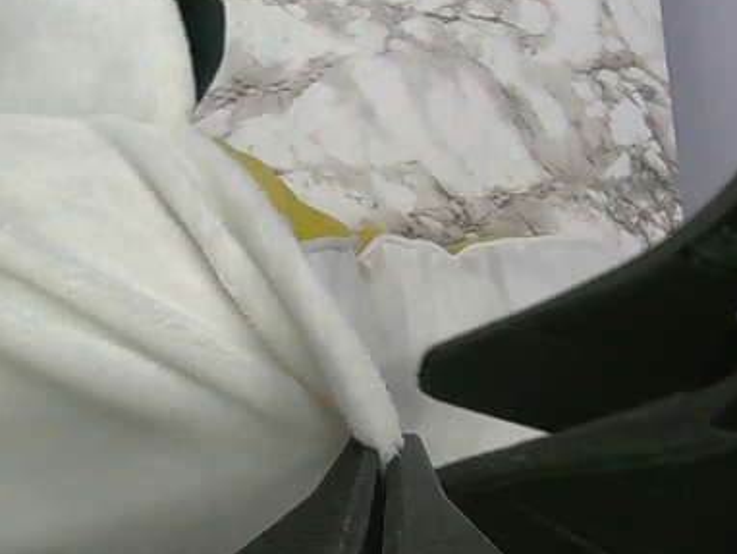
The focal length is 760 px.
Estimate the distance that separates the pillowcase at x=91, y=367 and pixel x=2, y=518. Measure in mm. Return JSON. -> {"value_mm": 36}
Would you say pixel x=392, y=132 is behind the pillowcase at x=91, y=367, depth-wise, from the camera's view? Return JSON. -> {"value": true}
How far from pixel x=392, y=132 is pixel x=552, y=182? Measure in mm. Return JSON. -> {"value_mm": 147}
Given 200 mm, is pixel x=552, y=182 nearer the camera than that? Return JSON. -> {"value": false}
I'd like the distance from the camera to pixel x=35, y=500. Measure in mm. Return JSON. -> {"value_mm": 145}
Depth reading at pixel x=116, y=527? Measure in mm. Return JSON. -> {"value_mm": 146}
